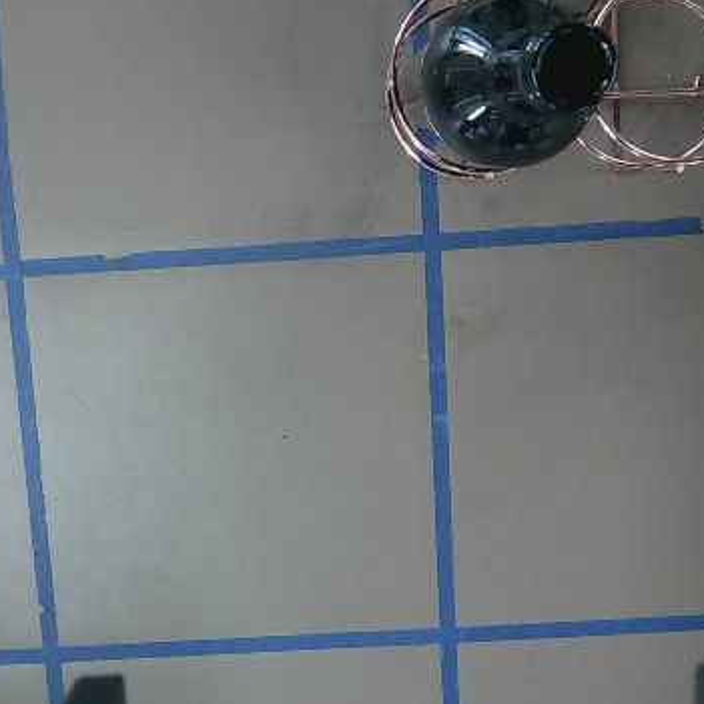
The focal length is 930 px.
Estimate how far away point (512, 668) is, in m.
0.572
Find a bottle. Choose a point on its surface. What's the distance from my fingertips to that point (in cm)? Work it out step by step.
Where the fingertips would meet: pixel (403, 683), depth ≈ 16.0 cm
Bottle: pixel (528, 57), depth ≈ 28.2 cm
Forward = object depth − fingertip depth = 28.2 − 16.0 = 12.2 cm
Right of the fingertips ≈ 4.7 cm
Down from the fingertips ≈ -14.5 cm
Distance = √(forward² + right² + down²) = √(12.2² + 4.7² + (-14.5)²) = 19.5 cm
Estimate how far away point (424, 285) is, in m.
0.541
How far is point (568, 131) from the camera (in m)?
0.365
